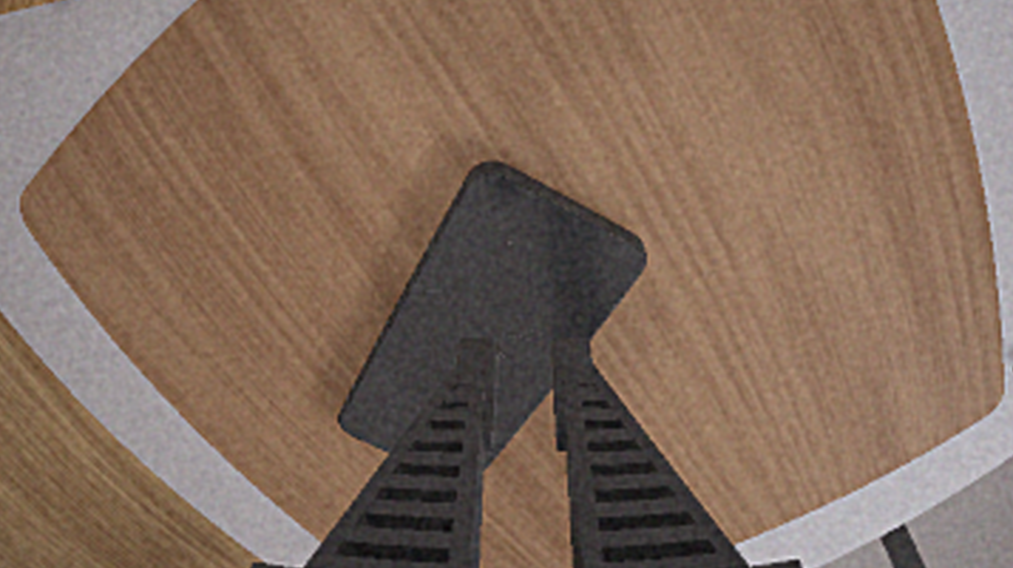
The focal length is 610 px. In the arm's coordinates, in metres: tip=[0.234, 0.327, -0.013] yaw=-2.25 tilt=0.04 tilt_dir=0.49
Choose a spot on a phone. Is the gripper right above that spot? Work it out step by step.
Phone: at (495, 285)
Spot straight below the gripper: (529, 254)
Error right in the image ≈ -0.011 m
Error up in the image ≈ -0.013 m
Image right, in the arm's axes = (cos(yaw), sin(yaw)) = (cos(-2.25), sin(-2.25)) = (-0.628, -0.778)
Image up, in the arm's axes = (-sin(yaw), cos(yaw)) = (0.778, -0.628)
Move = error right · image right + error up · image up = -0.011 · (-0.628, -0.778) + (-0.013) · (0.778, -0.628) = (-0.003, 0.017) m
Target = tip + move = (0.234, 0.327) + (-0.003, 0.017) = (0.231, 0.344) m
Length of the move = √((-0.003)² + 0.017²) = 0.017 m
Lined up (within 0.02 m)? 0.017 < 0.02, so yes
